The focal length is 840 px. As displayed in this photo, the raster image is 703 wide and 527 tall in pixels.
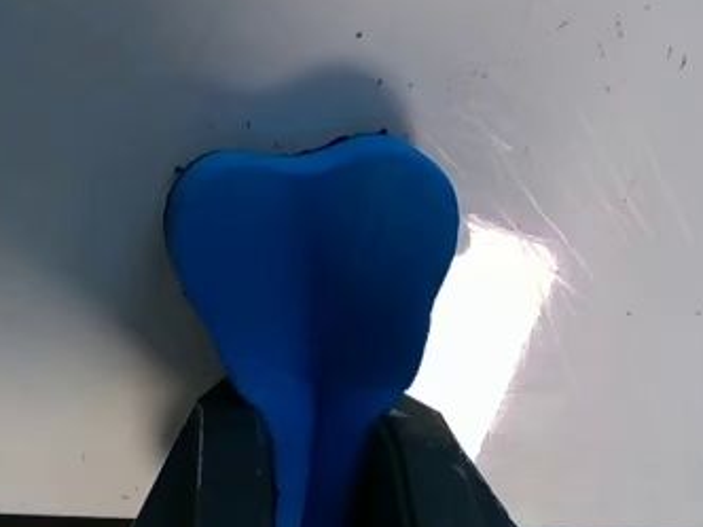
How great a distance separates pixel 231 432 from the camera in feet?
0.328

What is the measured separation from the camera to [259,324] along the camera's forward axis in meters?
0.103

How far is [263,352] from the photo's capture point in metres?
0.104

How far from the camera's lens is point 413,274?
0.105m

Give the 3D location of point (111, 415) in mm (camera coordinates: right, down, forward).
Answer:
(-38, 24, 127)

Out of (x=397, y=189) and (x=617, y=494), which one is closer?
(x=397, y=189)

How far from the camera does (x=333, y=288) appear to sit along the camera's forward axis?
0.104 m

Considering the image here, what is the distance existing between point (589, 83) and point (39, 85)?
0.072 metres

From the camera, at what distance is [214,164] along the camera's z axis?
101 mm

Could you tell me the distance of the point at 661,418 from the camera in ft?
0.483

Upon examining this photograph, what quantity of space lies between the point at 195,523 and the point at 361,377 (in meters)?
0.031

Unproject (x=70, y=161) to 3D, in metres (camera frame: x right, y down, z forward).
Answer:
(-0.037, -0.014, 0.109)

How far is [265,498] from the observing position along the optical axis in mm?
90

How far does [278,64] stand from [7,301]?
0.166 feet

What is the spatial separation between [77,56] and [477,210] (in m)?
0.059

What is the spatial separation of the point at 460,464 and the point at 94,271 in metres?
0.057

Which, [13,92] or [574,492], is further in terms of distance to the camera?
[574,492]

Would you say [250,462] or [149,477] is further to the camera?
[149,477]

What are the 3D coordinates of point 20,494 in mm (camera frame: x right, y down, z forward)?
(-55, 38, 129)

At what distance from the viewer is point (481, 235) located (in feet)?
0.411
